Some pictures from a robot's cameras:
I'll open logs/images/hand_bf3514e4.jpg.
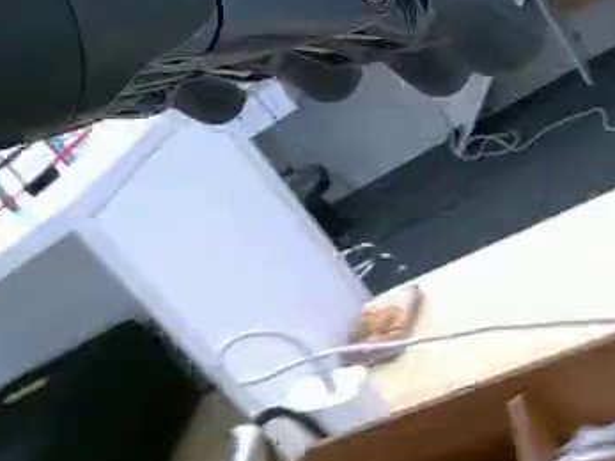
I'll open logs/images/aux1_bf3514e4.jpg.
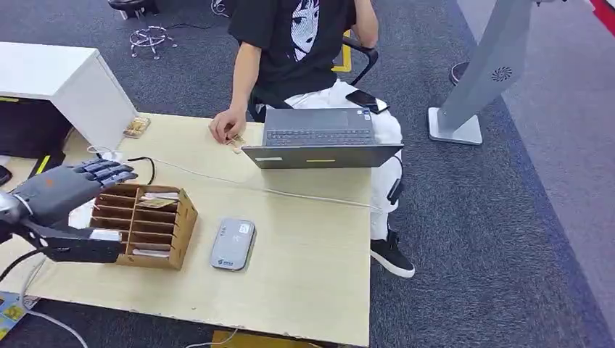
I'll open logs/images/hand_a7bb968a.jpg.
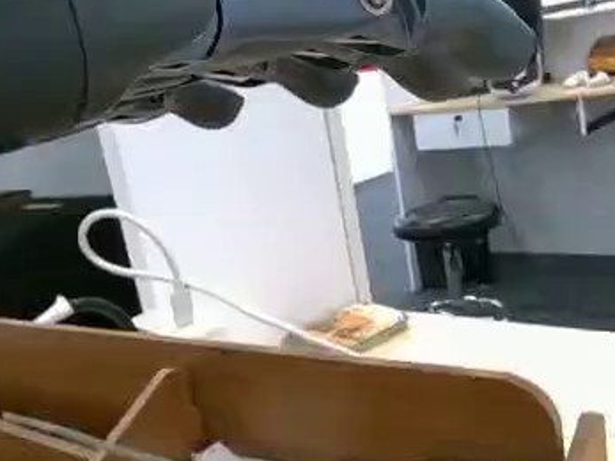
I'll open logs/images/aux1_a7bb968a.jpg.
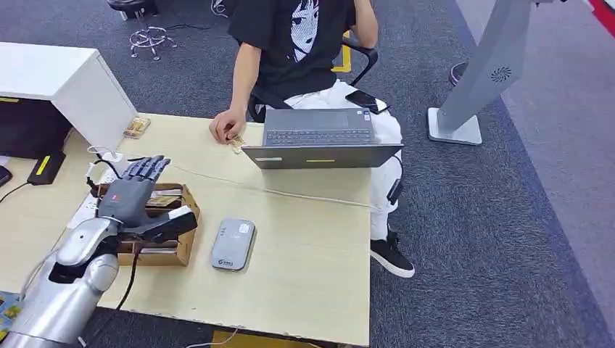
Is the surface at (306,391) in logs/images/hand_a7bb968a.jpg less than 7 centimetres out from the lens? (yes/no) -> no
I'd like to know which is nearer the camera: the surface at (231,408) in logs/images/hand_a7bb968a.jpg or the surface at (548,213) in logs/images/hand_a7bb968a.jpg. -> the surface at (231,408) in logs/images/hand_a7bb968a.jpg
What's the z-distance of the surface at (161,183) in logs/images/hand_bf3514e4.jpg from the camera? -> roughly 50.2 centimetres
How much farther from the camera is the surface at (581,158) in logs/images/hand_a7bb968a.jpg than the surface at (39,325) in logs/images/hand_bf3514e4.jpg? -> 143.2 centimetres
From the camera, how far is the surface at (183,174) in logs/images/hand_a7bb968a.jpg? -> roughly 46.5 centimetres
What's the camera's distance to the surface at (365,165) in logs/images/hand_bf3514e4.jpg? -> roughly 251.4 centimetres
